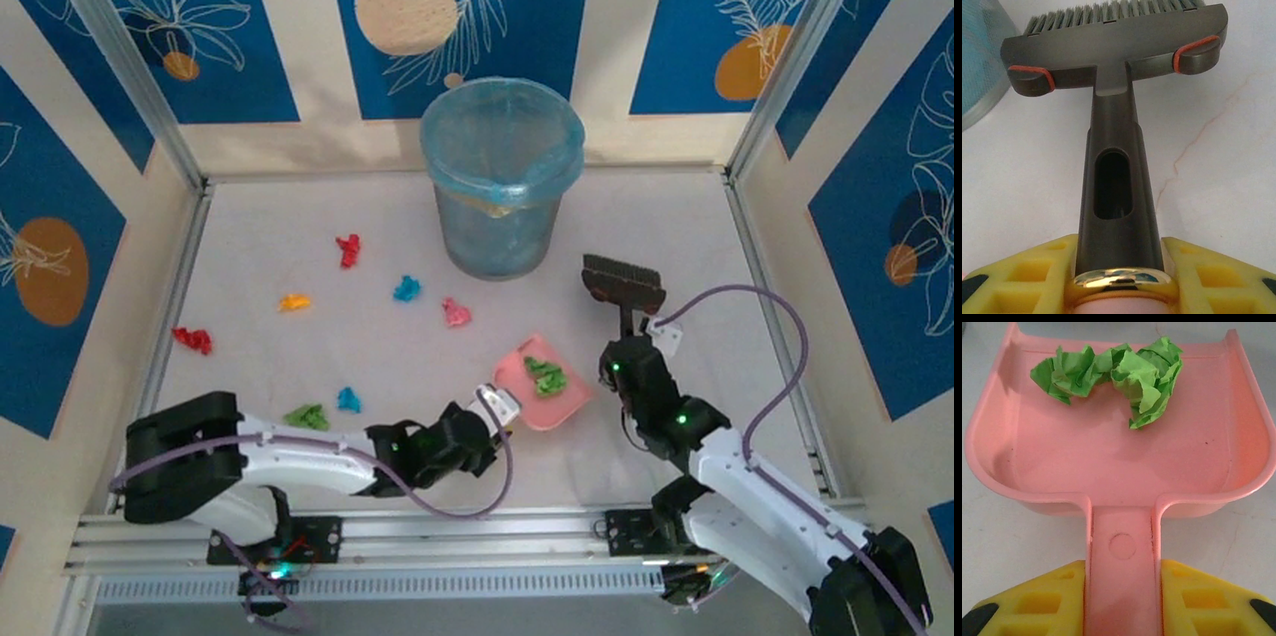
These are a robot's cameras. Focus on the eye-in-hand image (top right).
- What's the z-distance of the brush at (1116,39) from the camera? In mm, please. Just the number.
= 148
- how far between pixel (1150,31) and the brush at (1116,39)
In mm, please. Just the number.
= 20
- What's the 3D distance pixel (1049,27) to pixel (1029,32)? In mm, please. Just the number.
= 14
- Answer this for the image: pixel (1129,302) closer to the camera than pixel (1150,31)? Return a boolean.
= True
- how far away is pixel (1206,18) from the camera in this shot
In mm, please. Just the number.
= 145
